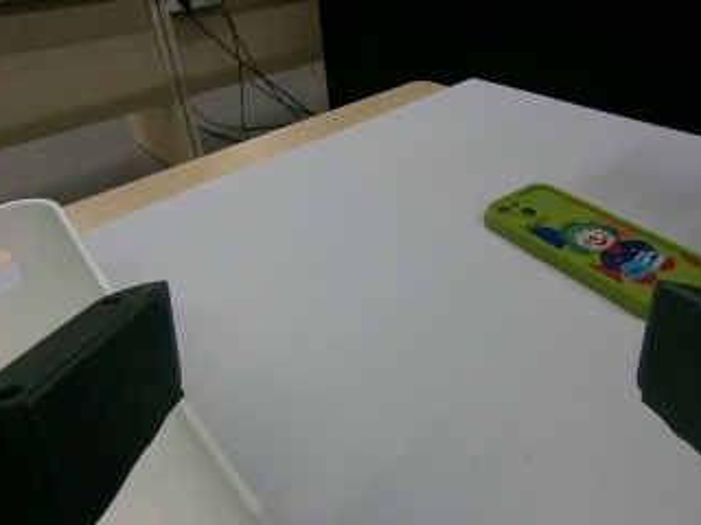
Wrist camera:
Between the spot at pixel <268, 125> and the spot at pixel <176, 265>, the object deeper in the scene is the spot at pixel <268, 125>.
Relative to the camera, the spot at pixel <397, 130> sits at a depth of 0.536 meters.
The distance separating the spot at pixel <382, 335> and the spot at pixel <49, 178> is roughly 2.156 meters.
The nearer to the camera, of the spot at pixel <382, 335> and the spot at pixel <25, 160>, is the spot at pixel <382, 335>.
